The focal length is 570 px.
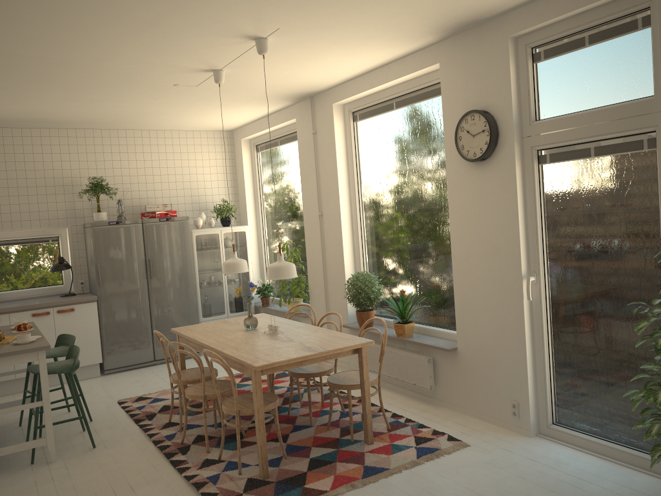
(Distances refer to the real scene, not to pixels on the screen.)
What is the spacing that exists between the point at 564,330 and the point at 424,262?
148 centimetres

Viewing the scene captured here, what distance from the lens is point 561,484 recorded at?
3302mm

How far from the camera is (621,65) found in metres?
3.32

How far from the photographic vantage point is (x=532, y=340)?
3983 mm

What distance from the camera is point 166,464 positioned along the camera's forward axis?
399 cm

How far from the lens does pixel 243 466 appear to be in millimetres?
3827

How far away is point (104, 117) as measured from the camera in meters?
6.29

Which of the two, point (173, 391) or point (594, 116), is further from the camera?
point (173, 391)

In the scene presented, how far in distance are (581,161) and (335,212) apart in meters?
2.73

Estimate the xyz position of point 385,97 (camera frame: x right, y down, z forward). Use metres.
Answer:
(0.50, -1.34, 5.24)

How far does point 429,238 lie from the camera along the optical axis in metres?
4.95

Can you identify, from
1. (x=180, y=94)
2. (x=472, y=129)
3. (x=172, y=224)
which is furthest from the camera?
(x=172, y=224)

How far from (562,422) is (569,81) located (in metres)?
2.26

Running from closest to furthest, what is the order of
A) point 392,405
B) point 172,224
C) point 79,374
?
1. point 392,405
2. point 79,374
3. point 172,224

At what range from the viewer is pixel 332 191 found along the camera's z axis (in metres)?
5.87

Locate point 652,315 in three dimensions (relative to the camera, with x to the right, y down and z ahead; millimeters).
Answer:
(1604, 357, 2854)

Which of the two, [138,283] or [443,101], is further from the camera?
[138,283]

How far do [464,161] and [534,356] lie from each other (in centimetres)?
149

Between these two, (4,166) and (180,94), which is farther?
(4,166)

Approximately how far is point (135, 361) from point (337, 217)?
3020 millimetres

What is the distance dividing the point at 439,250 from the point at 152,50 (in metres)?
2.73

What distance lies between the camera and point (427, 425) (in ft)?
14.3

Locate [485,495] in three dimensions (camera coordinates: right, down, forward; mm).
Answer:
(879, 1422, 3242)
